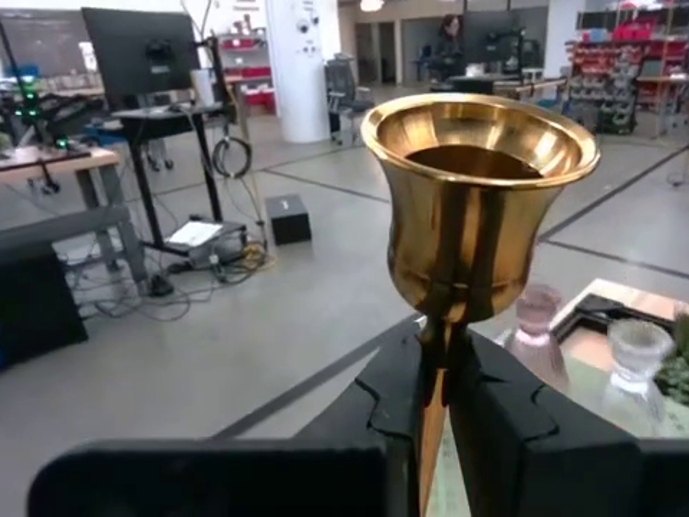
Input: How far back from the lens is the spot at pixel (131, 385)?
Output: about 7 ft
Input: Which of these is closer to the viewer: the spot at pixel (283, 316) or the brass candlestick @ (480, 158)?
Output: the brass candlestick @ (480, 158)
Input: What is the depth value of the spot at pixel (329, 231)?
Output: about 13 ft
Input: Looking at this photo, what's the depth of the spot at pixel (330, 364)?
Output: about 7 ft
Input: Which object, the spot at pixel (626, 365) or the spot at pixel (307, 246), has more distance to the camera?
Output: the spot at pixel (307, 246)
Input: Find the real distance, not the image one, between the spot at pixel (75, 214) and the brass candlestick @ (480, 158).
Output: about 10 ft
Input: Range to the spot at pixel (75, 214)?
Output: about 9 ft
